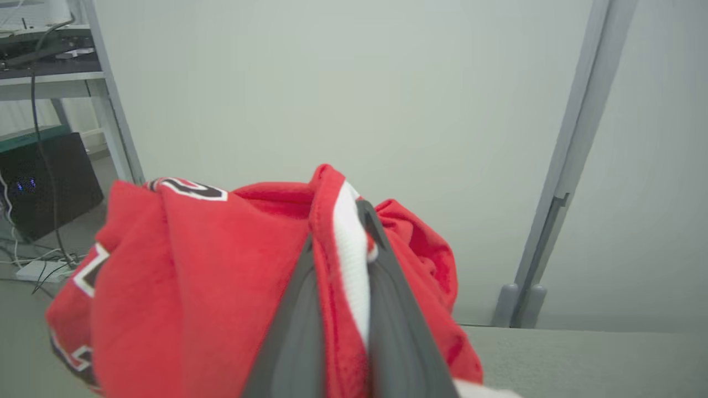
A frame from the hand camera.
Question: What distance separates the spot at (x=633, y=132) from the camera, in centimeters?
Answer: 50.5 cm.

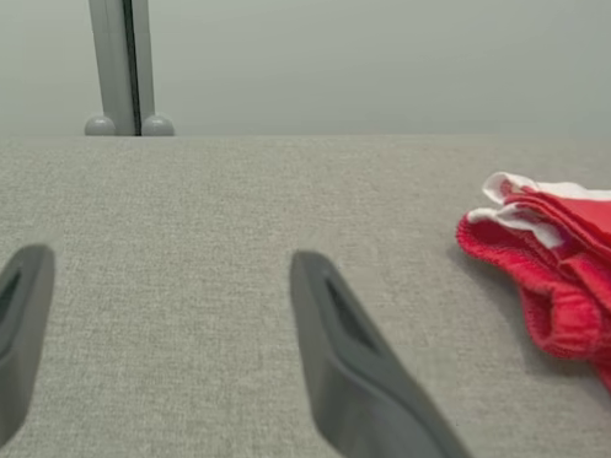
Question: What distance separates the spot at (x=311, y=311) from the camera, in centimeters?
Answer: 9.6 cm.

